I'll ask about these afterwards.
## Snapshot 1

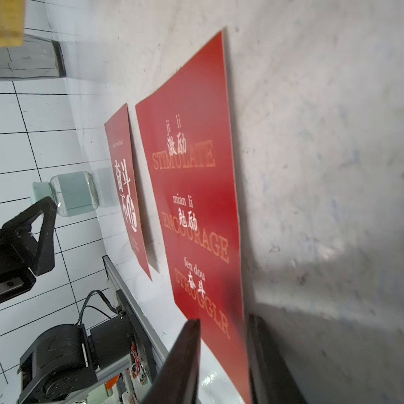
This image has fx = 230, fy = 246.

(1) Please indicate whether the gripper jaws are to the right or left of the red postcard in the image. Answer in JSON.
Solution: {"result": "right"}
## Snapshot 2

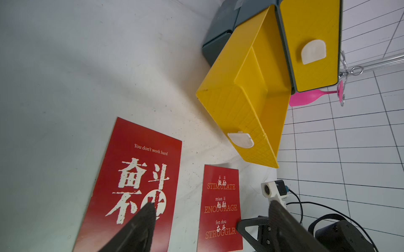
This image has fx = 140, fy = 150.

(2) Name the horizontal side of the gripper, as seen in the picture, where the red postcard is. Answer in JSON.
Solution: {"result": "left"}
